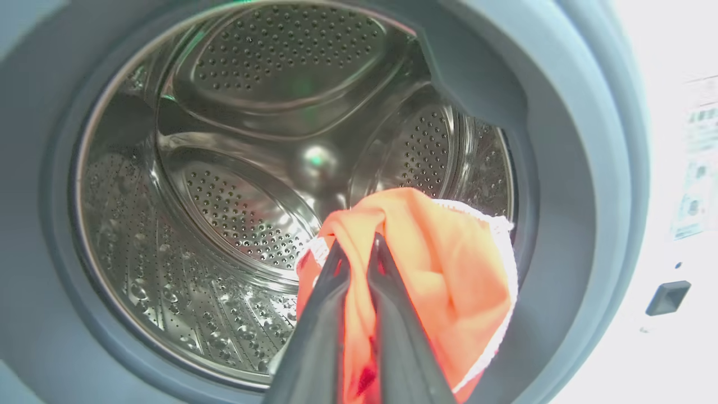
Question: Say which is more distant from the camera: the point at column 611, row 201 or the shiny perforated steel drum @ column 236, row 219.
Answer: The shiny perforated steel drum @ column 236, row 219

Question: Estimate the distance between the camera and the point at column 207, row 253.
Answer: About 47.4 centimetres

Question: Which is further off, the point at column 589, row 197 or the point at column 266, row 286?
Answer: The point at column 266, row 286

